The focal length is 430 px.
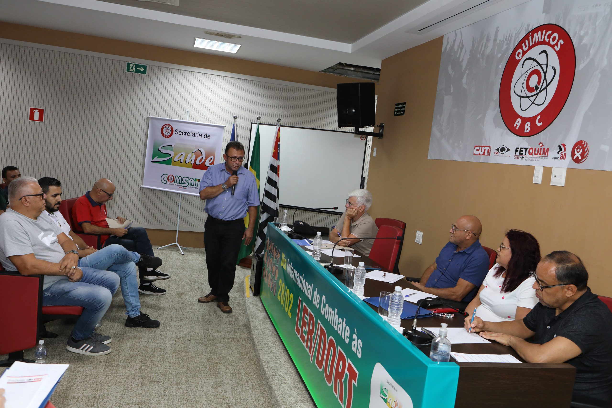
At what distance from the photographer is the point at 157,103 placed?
20.5ft

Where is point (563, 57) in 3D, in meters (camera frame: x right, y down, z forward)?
(1.70, -0.97, 2.84)

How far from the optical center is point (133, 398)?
253 cm

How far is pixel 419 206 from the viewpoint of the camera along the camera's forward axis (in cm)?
441

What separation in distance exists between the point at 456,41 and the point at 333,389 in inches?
128

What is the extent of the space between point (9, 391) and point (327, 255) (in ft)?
7.80

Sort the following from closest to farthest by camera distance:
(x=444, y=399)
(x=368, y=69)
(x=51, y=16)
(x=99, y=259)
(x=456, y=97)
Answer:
(x=444, y=399) → (x=99, y=259) → (x=456, y=97) → (x=51, y=16) → (x=368, y=69)

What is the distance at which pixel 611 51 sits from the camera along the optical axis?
8.23 ft

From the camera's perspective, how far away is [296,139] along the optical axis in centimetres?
625

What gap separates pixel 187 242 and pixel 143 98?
7.30ft

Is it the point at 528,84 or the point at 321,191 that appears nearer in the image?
the point at 528,84

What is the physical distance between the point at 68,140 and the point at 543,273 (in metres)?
6.17

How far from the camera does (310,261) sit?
112 inches

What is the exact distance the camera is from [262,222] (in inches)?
205

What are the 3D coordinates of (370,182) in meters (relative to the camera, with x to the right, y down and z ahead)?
(0.85, -0.29, 5.64)

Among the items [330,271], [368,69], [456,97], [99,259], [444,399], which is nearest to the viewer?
[444,399]

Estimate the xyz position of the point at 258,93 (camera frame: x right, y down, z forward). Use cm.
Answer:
(-73, -168, 653)

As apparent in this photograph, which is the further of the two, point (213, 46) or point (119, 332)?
point (213, 46)

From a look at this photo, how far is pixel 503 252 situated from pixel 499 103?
4.84 feet

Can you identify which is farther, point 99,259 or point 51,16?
point 51,16

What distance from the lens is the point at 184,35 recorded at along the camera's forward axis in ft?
17.7

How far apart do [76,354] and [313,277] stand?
176 centimetres

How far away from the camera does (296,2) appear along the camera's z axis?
402 cm
